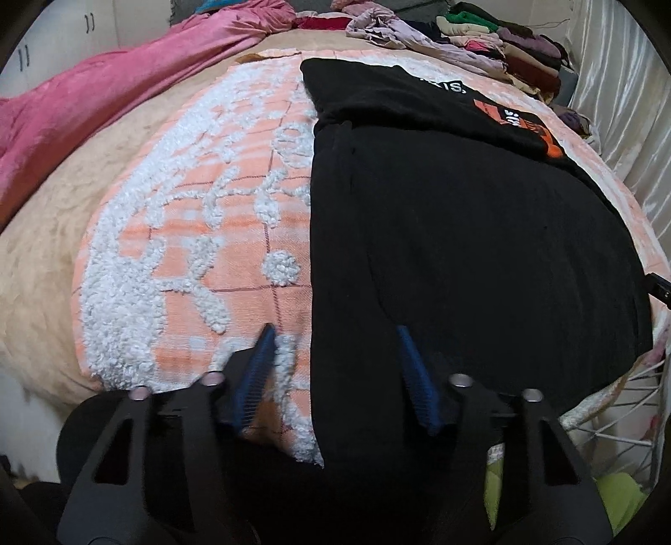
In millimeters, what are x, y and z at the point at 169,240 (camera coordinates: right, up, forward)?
(-100, 16, 132)

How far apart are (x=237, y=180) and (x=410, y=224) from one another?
11.5cm

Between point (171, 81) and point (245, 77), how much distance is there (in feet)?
0.838

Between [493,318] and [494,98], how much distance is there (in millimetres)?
553

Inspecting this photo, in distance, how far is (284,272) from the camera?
0.424 ft

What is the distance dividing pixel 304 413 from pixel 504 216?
174mm

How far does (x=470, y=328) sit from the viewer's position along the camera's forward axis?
0.369 ft

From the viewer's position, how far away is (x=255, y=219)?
143 mm

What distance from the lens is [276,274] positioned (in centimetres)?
12.9

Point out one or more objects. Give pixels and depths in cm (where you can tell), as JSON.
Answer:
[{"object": "pink quilt", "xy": [105, 97]}, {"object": "white curtain", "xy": [621, 84]}, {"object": "black shirt", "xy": [461, 235], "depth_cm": 14.0}]

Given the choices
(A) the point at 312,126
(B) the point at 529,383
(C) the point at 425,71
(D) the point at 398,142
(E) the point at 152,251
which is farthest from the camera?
(C) the point at 425,71

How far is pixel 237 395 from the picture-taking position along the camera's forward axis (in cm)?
7.0

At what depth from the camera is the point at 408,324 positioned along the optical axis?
0.113 meters

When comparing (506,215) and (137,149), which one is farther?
(137,149)

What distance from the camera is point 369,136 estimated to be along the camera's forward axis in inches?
7.46

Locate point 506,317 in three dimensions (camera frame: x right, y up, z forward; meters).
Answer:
(0.093, -0.028, 0.115)

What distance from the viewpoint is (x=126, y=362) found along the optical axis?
10.1cm

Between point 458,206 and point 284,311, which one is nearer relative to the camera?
point 284,311
